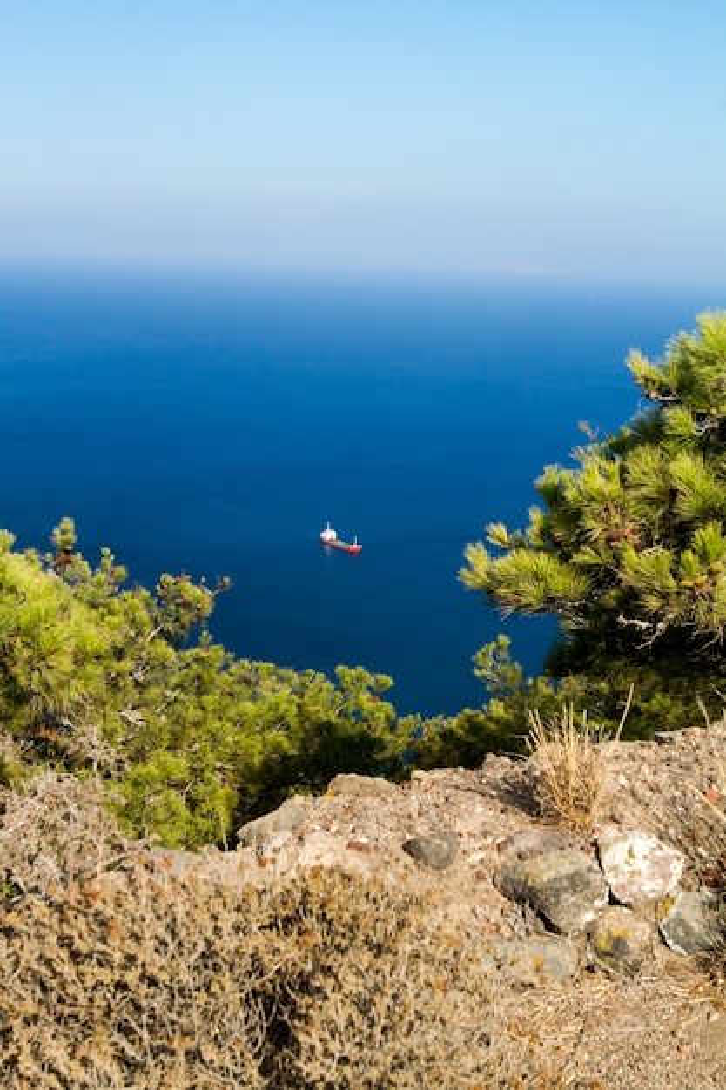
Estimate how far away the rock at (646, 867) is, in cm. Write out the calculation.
Endpoints: (600, 866), (684, 866)
True size ≈ 32.5 cm
Size in the image = 684 − 600 = 84 px
Focal length ≈ 900 px
Distance = focal length × true size / size in the image = 900 × 32.5 / 84 = 348.2 cm
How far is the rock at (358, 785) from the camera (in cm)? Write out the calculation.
Endpoints: (327, 786), (400, 789)
True size ≈ 35.7 cm
Size in the image = √((400 − 327)² + (789 − 786)²) = 73 px
Distance = focal length × true size / size in the image = 900 × 35.7 / 73 = 440.1 cm
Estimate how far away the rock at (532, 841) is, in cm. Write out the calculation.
Endpoints: (498, 850), (568, 834)
True size ≈ 29.0 cm
Size in the image = √((568 − 498)² + (850 − 834)²) = 72 px
Distance = focal length × true size / size in the image = 900 × 29.0 / 72 = 362.5 cm
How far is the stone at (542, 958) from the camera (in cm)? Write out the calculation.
Endpoints: (496, 964), (579, 954)
True size ≈ 28.6 cm
Size in the image = √((579 − 496)² + (964 − 954)²) = 84 px
Distance = focal length × true size / size in the image = 900 × 28.6 / 84 = 306.4 cm
